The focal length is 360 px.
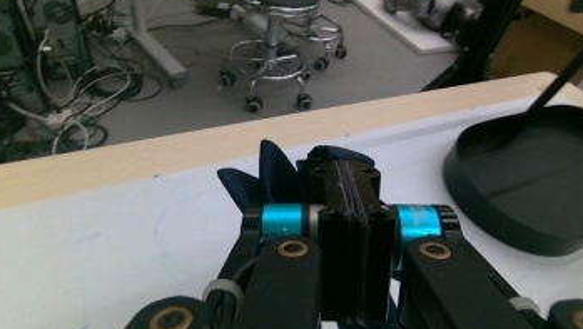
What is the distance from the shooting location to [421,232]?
84 millimetres

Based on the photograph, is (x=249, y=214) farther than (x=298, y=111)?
No

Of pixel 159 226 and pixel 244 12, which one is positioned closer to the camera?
pixel 159 226

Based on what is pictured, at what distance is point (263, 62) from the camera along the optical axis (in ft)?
4.950

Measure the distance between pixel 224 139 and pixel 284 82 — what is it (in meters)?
1.298

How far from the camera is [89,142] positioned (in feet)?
4.003

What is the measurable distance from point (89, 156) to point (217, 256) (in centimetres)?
17.4

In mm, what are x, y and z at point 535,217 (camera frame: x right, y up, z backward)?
(242, -53, -346)

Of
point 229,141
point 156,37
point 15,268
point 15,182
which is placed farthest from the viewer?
point 156,37

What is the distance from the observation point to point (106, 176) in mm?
335

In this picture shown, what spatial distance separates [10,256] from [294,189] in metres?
0.224

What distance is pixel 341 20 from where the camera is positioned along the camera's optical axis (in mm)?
2255

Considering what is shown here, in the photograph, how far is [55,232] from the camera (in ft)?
0.879

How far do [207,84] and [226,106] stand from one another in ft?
0.543

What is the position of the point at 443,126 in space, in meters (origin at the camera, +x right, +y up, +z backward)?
(0.186, 0.047, -0.437)

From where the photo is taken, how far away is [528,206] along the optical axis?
35.7 cm

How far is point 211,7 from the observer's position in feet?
6.636

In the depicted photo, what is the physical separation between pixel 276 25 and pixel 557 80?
3.895 feet

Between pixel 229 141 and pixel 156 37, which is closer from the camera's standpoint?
pixel 229 141

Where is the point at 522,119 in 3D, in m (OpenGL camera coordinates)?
(0.272, 0.053, -0.415)

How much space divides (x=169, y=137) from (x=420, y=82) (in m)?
1.709

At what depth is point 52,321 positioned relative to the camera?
0.225m

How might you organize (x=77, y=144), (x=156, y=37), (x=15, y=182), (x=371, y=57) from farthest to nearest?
(x=371, y=57) → (x=156, y=37) → (x=77, y=144) → (x=15, y=182)
